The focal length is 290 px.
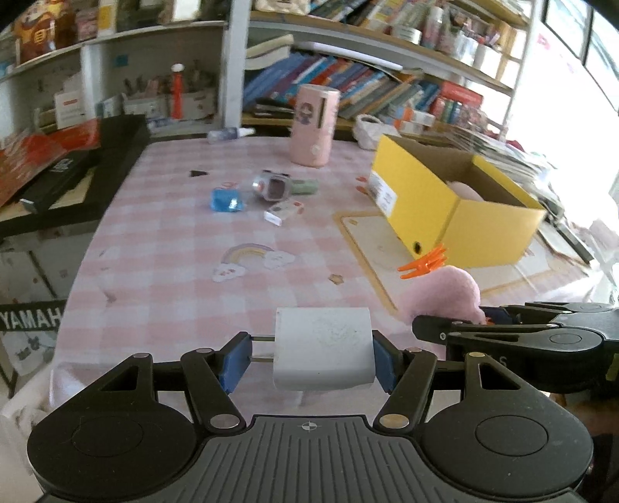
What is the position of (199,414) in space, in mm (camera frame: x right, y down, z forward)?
(-27, 36, 61)

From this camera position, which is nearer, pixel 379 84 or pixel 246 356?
pixel 246 356

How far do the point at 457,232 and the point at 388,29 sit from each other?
0.681 metres

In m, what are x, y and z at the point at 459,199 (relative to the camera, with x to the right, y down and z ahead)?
(0.169, -0.077, 0.294)

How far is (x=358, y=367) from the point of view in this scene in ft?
0.407

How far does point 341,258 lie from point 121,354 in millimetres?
277

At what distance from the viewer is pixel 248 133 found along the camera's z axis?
2.121 ft

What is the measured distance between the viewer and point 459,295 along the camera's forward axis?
18.7 cm

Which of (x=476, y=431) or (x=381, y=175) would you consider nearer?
(x=476, y=431)

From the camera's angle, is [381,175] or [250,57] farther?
[250,57]

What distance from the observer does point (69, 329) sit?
0.222m

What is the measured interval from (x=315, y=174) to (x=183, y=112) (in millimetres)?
490

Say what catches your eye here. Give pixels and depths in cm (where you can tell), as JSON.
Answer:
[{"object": "yellow box", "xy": [457, 201], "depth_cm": 29.7}, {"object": "black strip", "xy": [31, 318]}, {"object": "counter", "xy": [174, 271], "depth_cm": 30.8}, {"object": "white charger", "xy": [324, 354], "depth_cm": 12.9}]

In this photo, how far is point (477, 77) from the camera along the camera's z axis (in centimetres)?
68.8

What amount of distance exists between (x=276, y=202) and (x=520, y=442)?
1.427ft

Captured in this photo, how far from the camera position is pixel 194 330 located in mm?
258

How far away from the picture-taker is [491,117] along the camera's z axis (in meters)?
0.854

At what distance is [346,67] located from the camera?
66.8 cm
